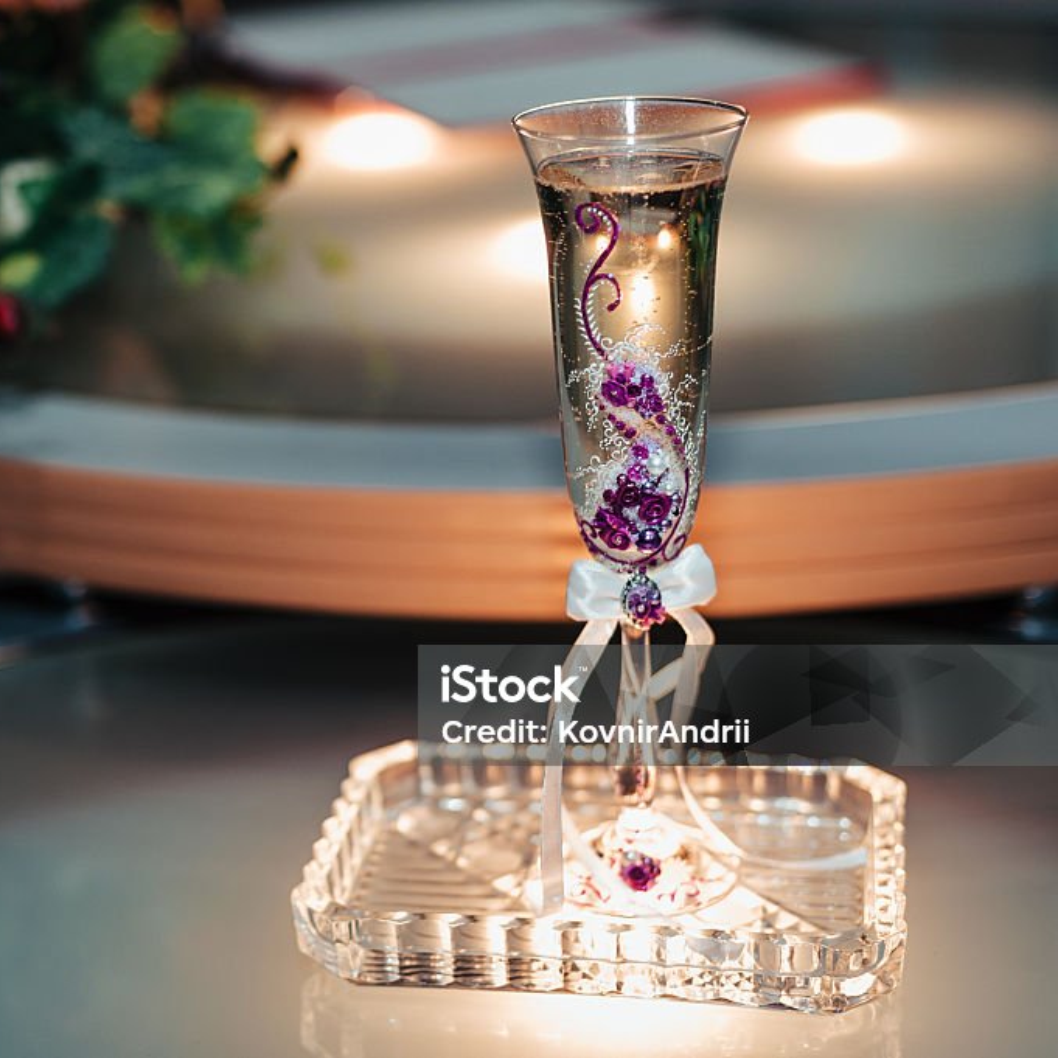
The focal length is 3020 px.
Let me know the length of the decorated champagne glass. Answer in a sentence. I'd say 209mm.
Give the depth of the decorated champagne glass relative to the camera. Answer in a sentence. I'd estimate 783mm.
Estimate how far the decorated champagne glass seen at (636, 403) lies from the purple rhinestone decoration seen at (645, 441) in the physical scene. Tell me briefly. ~11mm
